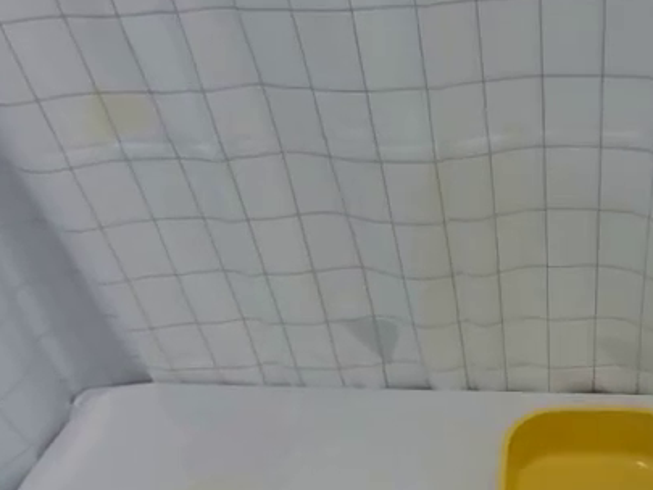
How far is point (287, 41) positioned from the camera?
58.4 cm

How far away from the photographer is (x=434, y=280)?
0.689 meters

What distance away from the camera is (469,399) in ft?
2.489

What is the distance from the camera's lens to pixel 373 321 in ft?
2.435

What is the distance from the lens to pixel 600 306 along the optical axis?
0.674m

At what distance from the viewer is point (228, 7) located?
0.583 meters

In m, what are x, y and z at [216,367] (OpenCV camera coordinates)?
(-0.107, 0.140, 0.823)

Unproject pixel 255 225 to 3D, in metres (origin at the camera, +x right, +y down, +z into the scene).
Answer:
(-0.058, -0.018, 0.700)

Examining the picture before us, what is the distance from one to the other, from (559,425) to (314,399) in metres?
0.274

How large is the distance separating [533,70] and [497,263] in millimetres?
193

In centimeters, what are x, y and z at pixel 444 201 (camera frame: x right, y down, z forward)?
(9.7, -4.0, 63.5)

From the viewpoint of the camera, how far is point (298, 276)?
731 millimetres

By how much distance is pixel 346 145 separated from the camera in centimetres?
62.5

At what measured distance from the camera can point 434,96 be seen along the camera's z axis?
58.2cm
